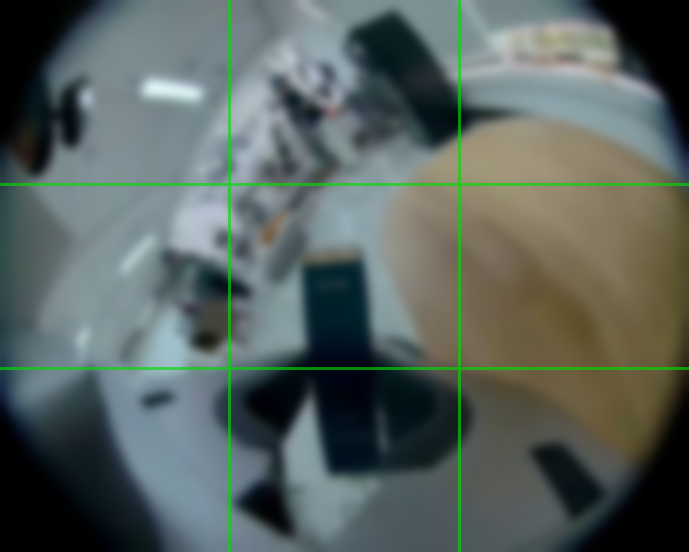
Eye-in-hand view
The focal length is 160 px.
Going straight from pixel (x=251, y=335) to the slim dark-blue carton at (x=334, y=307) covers 2.3 m.
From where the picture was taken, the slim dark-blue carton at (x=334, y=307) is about 0.1 m away.
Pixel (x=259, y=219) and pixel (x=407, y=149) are 3.6 m apart.
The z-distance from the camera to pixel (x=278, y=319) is 1.5 m.
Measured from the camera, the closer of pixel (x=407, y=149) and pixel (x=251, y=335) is pixel (x=407, y=149).
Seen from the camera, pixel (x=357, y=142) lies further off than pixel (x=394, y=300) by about 1.7 m.
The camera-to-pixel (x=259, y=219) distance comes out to 3.7 m.
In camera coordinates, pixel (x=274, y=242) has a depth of 1.6 m.
